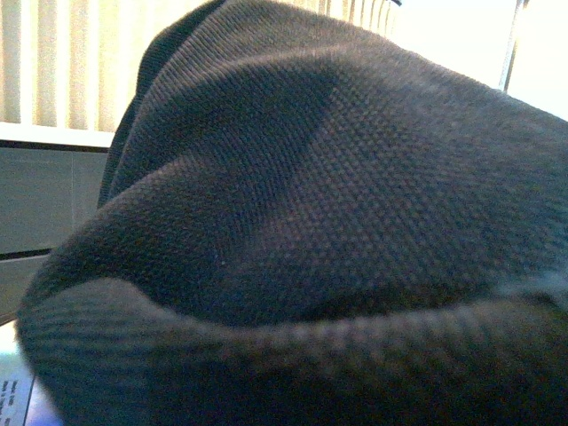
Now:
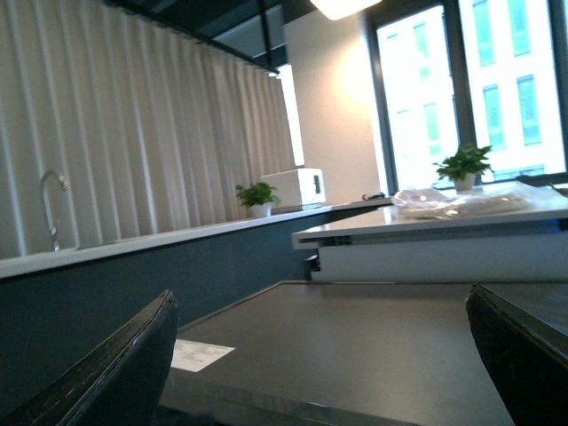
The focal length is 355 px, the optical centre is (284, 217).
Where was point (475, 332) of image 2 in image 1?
on the gripper
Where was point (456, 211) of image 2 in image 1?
out of view
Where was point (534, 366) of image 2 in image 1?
on the gripper
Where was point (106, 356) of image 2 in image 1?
on the gripper
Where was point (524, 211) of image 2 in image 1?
out of view
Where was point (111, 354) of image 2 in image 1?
on the gripper
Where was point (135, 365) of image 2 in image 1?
on the gripper
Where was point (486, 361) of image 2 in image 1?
on the gripper
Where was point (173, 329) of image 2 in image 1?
on the gripper
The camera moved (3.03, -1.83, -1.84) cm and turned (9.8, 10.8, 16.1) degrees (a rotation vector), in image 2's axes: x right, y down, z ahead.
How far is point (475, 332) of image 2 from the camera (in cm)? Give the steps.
In image 1: it moves with the camera, so can't triangulate
Estimated depth ≈ 9.6 cm
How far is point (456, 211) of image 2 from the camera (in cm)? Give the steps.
In image 1: out of view, so can't triangulate
Estimated depth ≈ 68.7 cm
